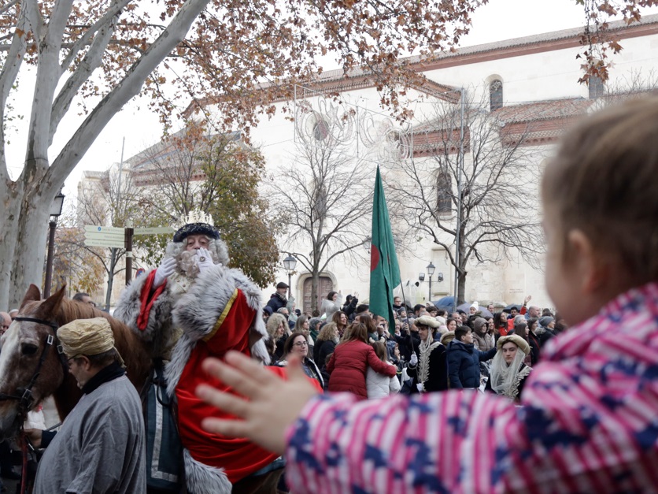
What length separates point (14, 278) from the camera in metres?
11.4

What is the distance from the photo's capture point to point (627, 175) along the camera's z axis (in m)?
0.87

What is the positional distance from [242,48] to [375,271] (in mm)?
7997

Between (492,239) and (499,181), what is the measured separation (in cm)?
309

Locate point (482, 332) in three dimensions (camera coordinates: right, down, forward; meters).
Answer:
(3.43, 1.91, 15.79)

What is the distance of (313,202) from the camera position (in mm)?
34981

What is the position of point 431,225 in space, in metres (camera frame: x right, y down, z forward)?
(5.62, -1.16, 38.74)

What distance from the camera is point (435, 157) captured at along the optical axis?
107 feet

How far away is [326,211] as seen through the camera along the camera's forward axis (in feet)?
114

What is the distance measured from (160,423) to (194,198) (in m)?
27.5

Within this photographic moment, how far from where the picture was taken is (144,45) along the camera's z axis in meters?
15.5

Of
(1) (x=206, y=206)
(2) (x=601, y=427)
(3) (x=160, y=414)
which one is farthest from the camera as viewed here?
(1) (x=206, y=206)

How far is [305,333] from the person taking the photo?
39.6 feet

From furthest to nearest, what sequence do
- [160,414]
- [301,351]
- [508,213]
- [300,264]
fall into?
1. [300,264]
2. [508,213]
3. [301,351]
4. [160,414]

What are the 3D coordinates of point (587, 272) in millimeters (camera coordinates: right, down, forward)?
(338, 33, 923)

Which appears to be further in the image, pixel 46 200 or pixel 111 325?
pixel 46 200

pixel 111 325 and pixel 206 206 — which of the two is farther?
pixel 206 206

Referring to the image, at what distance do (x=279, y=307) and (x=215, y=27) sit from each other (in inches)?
247

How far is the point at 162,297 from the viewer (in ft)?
17.4

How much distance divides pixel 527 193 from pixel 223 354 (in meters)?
29.1

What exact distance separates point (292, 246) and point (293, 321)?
2329cm

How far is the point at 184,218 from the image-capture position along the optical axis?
6.26 metres

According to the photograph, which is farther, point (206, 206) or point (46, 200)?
point (206, 206)
